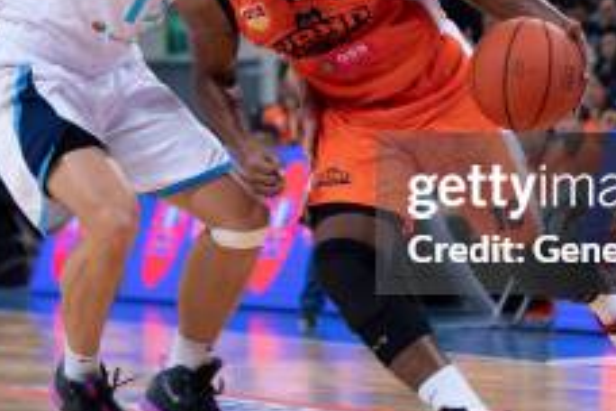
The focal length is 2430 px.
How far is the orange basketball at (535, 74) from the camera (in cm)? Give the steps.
Opposite edges: (468, 73), (587, 73)
Physical size ≈ 31.1 cm
Size in the image = 587 − 468 = 119 px
Distance = focal length × physical size ÷ size in the image = 2430 × 31.1 ÷ 119 = 635.1 cm
